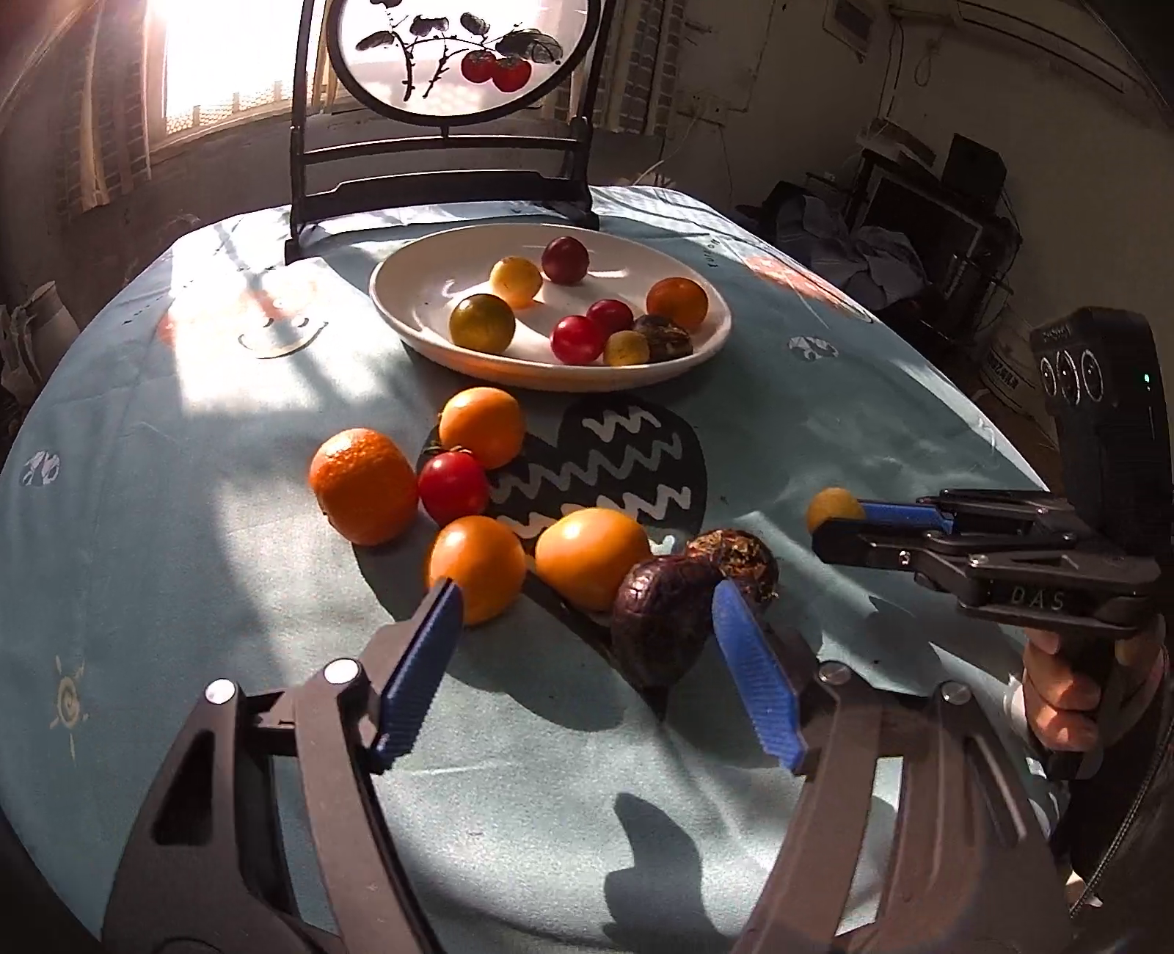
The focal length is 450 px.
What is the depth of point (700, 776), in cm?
12.5
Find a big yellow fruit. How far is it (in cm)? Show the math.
Pixel: (588, 551)
Opposite edges: (559, 594), (620, 512)
Apparent size = sqrt((620 - 559)^2 + (594 - 512)^2) = 102 px
True size ≈ 3.7 cm
Distance = focal length * true size / apparent size = 450 * 3.7 / 102 = 16.3 cm
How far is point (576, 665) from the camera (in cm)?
15.1
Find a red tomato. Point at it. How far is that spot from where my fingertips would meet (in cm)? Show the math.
Where the fingertips would meet: pixel (586, 583), depth ≈ 13.1 cm
Red tomato: pixel (454, 485), depth ≈ 17.5 cm
Ahead = object depth - fingertip depth = 17.5 - 13.1 = 4.4 cm
Right of the fingertips ≈ -5.3 cm
Down from the fingertips ≈ -2.7 cm
Straight-line distance = sqrt(ahead^2 + right^2 + down^2) = sqrt(4.4^2 + (-5.3)^2 + (-2.7)^2) = 7.4 cm
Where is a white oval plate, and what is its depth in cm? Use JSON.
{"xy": [417, 286], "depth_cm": 30.7}
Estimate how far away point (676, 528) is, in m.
0.206
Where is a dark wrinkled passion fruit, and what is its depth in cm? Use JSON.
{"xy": [662, 617], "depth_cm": 13.4}
